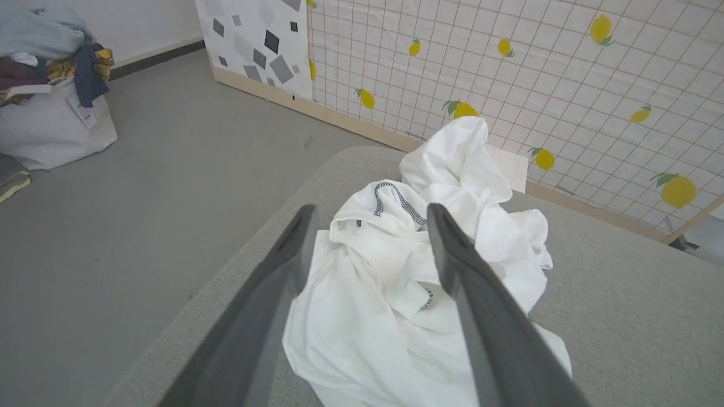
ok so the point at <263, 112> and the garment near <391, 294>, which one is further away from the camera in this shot The point at <263, 112> is further.
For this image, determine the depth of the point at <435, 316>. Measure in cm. Roughly 19.5 cm.
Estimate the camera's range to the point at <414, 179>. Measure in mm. It's roughly 329 mm from the lens.
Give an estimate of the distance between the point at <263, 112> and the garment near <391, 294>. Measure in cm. I get 112.3 cm.
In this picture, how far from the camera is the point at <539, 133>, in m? It's roughly 0.766 m from the lens.
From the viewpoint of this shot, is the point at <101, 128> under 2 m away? yes
